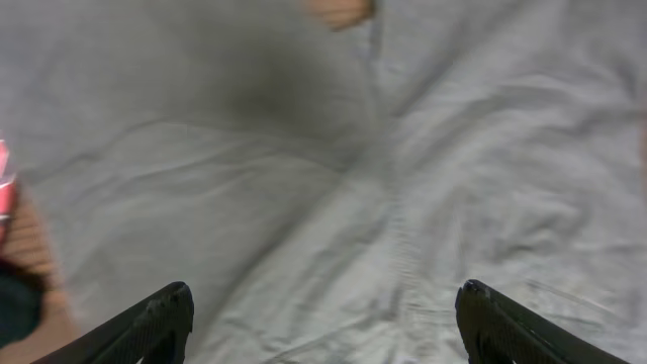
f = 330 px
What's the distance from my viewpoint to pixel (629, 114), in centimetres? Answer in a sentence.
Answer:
It's about 32.9 cm away.
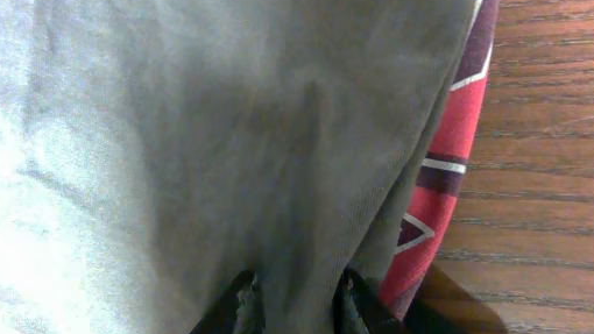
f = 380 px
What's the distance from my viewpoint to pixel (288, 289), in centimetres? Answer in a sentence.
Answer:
It's about 11.0 cm away.
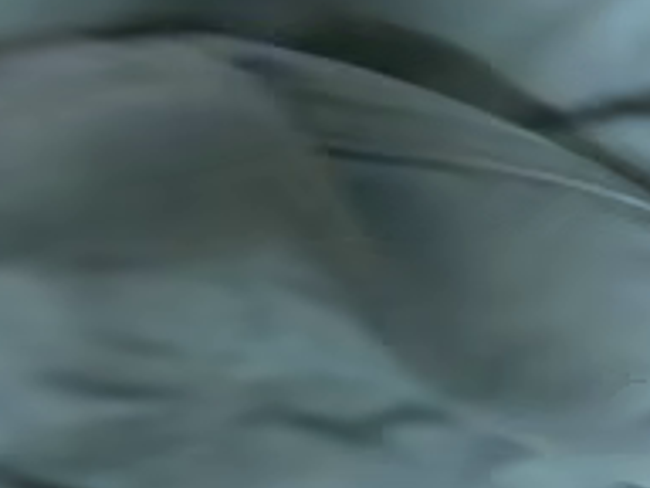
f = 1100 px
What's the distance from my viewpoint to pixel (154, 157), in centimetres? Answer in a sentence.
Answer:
It's about 21.8 cm away.
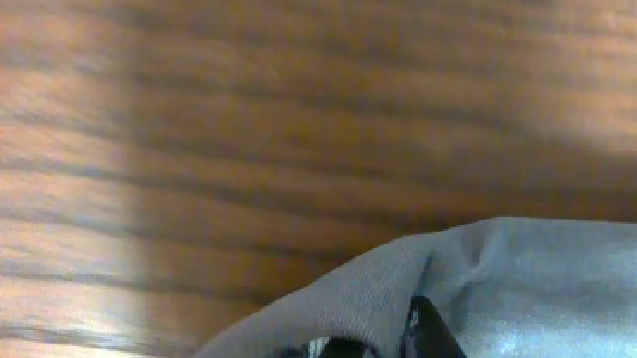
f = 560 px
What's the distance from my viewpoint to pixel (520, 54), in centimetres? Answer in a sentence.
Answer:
It's about 10.6 cm away.
